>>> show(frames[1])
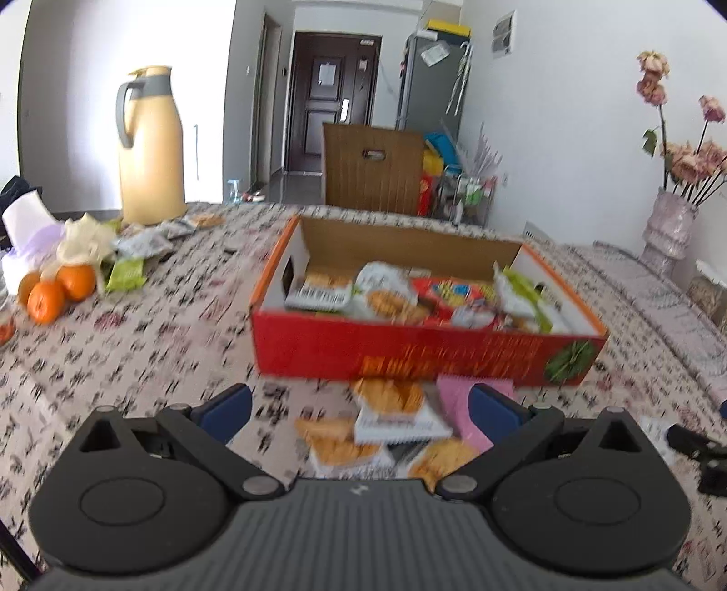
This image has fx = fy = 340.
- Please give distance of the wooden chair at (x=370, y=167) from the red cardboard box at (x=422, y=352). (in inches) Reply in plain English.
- The vector from the wooden chair at (x=370, y=167) to the red cardboard box at (x=422, y=352) has a length of 41.5 inches.
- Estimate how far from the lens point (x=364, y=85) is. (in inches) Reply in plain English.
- As far as I can tell, point (x=364, y=85) is 156.3 inches from the camera.
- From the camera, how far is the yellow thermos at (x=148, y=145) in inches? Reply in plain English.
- The yellow thermos at (x=148, y=145) lies at roughly 18.8 inches from the camera.
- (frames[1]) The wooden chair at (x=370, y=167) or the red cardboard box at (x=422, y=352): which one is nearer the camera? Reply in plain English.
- Checking the wooden chair at (x=370, y=167) against the red cardboard box at (x=422, y=352), the one with less depth is the red cardboard box.
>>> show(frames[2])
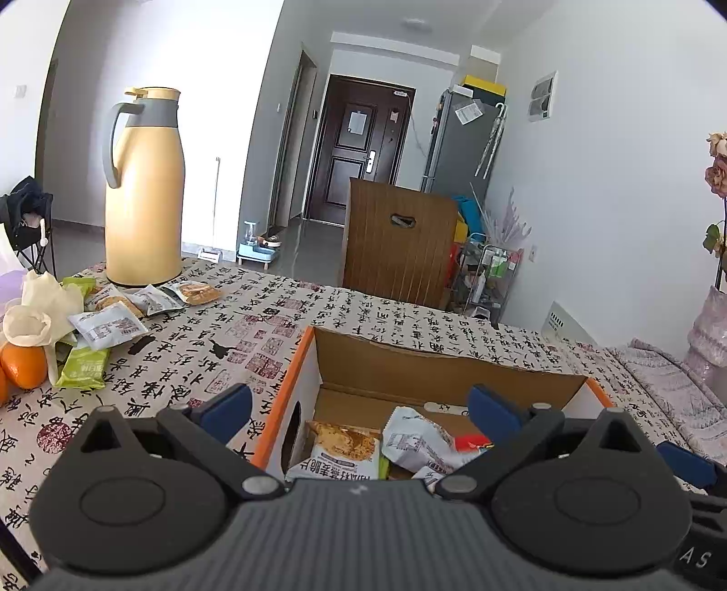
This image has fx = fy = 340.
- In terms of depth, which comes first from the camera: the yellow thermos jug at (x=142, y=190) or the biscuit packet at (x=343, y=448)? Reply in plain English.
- Looking at the yellow thermos jug at (x=142, y=190) and the biscuit packet at (x=343, y=448), the camera sits closer to the biscuit packet.
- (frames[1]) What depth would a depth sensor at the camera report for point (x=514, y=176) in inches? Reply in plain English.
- The depth of point (x=514, y=176) is 67.2 inches.
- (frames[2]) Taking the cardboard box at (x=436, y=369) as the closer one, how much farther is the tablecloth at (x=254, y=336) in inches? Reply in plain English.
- Compared with the cardboard box at (x=436, y=369), the tablecloth at (x=254, y=336) is farther from the lens by 3.1 inches.
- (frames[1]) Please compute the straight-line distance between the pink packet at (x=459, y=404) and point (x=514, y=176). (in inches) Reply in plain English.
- A string stretched from the pink packet at (x=459, y=404) to point (x=514, y=176) would measure 72.6 inches.
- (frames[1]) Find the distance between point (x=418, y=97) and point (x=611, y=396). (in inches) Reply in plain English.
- The actual distance between point (x=418, y=97) and point (x=611, y=396) is close to 119.4 inches.
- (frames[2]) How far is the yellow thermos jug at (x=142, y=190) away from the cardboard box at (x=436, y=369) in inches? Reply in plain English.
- The actual distance between the yellow thermos jug at (x=142, y=190) and the cardboard box at (x=436, y=369) is close to 18.4 inches.
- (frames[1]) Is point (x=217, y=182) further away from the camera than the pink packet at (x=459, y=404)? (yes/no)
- yes
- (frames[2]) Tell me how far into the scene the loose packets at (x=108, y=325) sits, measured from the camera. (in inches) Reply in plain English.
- Along the camera's viewing axis, the loose packets at (x=108, y=325) are 11.6 inches out.
